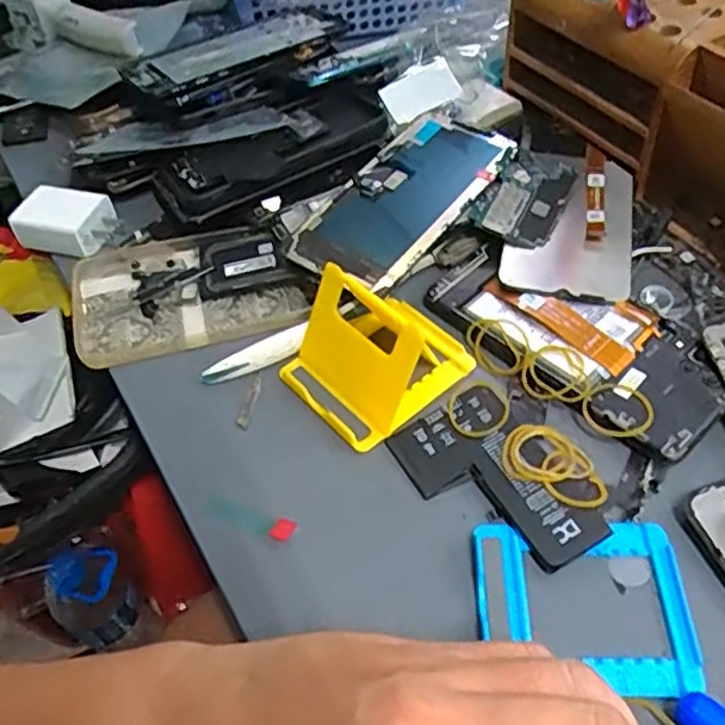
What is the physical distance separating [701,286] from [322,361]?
0.212 m

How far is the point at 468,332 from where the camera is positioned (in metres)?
0.381

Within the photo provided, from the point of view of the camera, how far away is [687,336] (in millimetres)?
360

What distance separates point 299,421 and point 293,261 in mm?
99

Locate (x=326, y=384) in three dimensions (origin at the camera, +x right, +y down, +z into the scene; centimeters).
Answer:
(-1.9, 1.1, 36.5)

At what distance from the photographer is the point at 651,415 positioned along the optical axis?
1.095ft

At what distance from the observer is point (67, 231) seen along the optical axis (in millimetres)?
437

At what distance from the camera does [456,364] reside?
376 millimetres

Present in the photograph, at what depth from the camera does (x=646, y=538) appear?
30.6cm

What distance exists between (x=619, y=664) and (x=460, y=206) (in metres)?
0.252

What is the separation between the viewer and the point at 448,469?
333mm

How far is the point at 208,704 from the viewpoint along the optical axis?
0.784ft

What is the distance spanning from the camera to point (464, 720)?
205 millimetres

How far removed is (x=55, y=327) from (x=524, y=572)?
68.9cm

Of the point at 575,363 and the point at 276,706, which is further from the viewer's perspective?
the point at 575,363

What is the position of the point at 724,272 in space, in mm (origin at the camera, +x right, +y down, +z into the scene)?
(203, -50, 396)

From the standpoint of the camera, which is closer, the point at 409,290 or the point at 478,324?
the point at 478,324

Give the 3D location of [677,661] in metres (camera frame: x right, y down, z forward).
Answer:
(0.123, 0.116, 0.275)

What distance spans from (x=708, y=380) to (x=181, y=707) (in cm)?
27.4

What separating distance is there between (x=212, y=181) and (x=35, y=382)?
0.462m

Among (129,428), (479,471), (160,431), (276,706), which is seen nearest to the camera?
(276,706)

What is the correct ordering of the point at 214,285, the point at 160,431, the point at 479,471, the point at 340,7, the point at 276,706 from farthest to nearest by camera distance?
the point at 340,7 → the point at 214,285 → the point at 160,431 → the point at 479,471 → the point at 276,706
